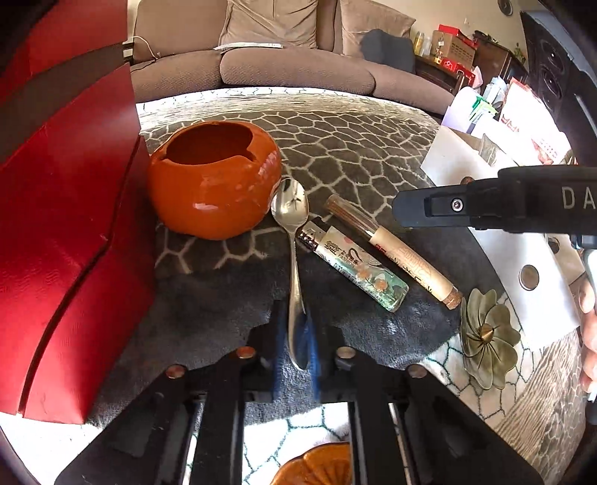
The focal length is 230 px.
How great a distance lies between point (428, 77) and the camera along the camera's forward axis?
39.15 inches

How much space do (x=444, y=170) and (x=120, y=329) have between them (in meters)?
0.313

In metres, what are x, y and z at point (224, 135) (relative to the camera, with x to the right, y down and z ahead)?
(-0.051, -0.078, 0.138)

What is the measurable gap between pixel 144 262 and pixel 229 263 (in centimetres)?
5.3

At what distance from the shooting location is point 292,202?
15.7 cm

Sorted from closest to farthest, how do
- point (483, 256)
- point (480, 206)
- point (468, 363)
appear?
point (480, 206)
point (468, 363)
point (483, 256)

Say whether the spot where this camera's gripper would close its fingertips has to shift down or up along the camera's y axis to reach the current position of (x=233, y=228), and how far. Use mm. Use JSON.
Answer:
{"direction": "up", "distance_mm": 47}

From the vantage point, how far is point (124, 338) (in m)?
0.096

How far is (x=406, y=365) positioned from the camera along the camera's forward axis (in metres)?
0.113

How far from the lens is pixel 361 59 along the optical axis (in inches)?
36.01

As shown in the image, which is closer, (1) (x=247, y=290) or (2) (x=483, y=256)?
(1) (x=247, y=290)

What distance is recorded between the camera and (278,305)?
113 millimetres

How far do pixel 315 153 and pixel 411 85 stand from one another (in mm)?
1053

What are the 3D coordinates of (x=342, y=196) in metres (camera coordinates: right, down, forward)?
(0.037, -0.045, 0.187)

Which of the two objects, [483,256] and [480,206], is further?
[483,256]

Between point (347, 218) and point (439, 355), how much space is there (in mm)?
117

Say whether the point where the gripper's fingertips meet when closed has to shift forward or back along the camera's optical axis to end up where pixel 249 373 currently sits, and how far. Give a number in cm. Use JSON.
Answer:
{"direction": "back", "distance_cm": 5.8}

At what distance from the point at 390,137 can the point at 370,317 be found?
26.6cm

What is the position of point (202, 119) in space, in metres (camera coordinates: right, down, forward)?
(-0.125, -0.172, 0.250)

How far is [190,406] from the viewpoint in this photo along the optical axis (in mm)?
55

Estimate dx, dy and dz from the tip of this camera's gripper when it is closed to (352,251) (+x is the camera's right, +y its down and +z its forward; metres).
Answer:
(0.035, -0.034, 0.013)

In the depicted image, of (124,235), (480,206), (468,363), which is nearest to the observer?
(480,206)

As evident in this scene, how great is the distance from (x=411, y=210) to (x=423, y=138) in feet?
0.991

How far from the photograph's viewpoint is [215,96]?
30.6 cm

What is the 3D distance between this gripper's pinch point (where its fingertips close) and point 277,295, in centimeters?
1.4

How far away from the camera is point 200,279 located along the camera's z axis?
0.425 feet

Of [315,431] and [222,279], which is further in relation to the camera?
[222,279]
